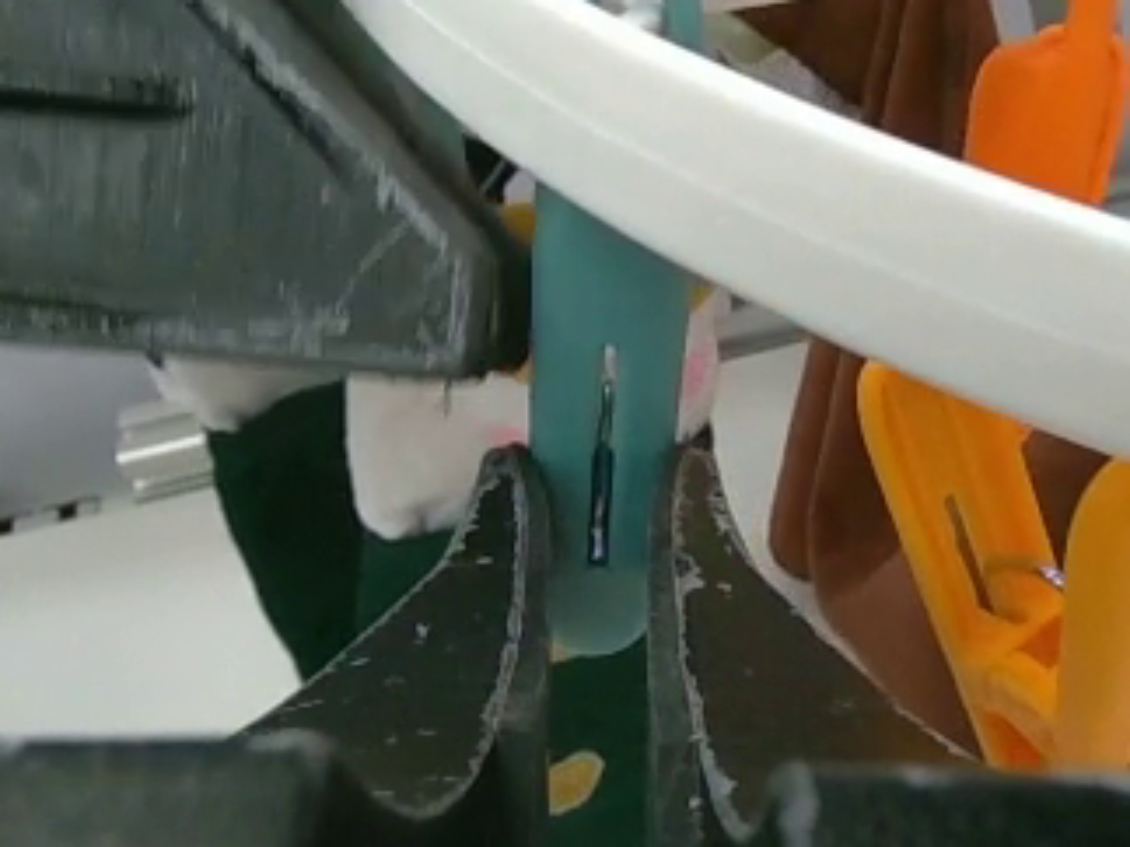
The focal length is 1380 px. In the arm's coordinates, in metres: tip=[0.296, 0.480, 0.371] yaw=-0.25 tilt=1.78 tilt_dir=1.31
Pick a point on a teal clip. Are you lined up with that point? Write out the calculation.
Teal clip: at (596, 372)
Going straight down, the gripper lands at: (612, 484)
Gap right in the picture ~ 0.000 m
Gap up in the picture ~ -0.009 m, after correcting for the viewing angle (in raw pixels, the point is above the landing spot)
Picture right, in the arm's axes = (cos(yaw), sin(yaw)) = (cos(-0.25), sin(-0.25)) = (0.969, -0.247)
Picture up, in the arm's axes = (-sin(yaw), cos(yaw)) = (0.247, 0.969)
Move = gap right * picture right + gap up * picture up = 0.000 * (0.969, -0.247) + (-0.009) * (0.247, 0.969) = (-0.002, -0.009) m
New position = tip + move = (0.296, 0.480) + (-0.002, -0.009) = (0.294, 0.471) m
Distance to move = sqrt((-0.002)**2 + (-0.009)**2) = 0.009 m
Lined up (within 0.02 m)? 0.009 < 0.02, so yes
